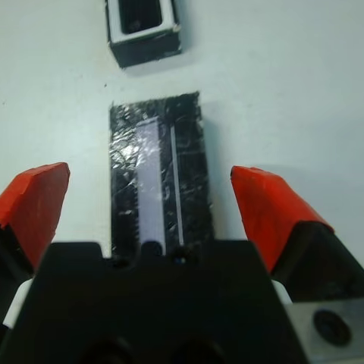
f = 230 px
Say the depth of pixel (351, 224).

13 centimetres.

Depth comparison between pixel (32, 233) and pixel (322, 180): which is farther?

Pixel (322, 180).

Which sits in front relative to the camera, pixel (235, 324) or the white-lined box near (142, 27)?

Pixel (235, 324).

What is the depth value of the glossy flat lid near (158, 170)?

13 centimetres.

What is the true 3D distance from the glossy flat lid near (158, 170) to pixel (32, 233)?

7 centimetres.

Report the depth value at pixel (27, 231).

8 centimetres.

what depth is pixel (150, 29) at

15 centimetres.

